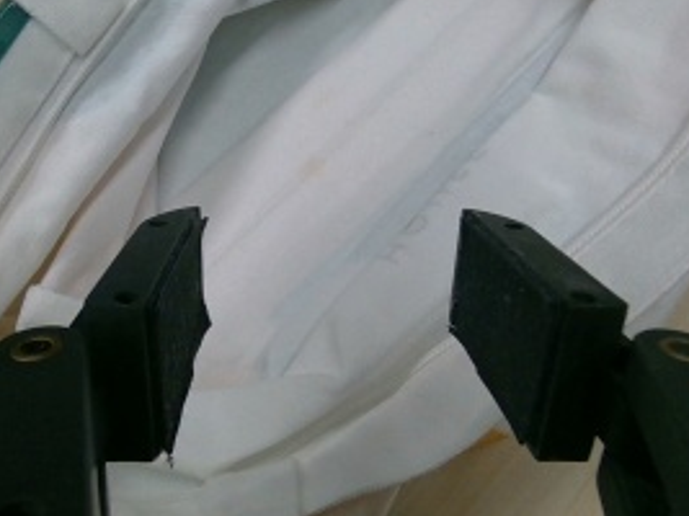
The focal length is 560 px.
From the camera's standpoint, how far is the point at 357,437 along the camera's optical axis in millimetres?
143

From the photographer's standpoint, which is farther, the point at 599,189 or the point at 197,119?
the point at 197,119

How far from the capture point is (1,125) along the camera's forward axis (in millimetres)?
163

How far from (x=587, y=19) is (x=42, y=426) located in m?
0.199

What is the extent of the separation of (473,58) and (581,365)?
170 mm

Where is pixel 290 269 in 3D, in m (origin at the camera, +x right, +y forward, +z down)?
(-0.020, 0.204, 0.004)

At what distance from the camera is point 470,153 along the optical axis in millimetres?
187

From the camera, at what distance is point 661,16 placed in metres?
0.183

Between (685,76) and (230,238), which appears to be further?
(230,238)

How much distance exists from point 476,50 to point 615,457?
18.2cm

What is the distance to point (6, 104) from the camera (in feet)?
0.537

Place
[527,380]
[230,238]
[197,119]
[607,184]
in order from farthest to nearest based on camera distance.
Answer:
[197,119] → [230,238] → [607,184] → [527,380]

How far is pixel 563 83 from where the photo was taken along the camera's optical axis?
0.633 ft

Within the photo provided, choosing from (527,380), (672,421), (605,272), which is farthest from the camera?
(605,272)

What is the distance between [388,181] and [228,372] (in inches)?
3.56

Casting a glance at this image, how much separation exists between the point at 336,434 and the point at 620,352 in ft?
0.275

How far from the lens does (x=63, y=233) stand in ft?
0.580

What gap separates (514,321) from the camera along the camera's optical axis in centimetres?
9.0

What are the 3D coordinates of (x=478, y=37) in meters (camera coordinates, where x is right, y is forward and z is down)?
(0.052, 0.226, -0.087)

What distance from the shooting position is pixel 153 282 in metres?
0.081

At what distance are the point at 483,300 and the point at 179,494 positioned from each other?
96 mm

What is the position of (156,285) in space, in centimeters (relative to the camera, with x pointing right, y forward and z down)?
(-2.8, 8.0, 0.4)

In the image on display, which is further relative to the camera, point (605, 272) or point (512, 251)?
point (605, 272)
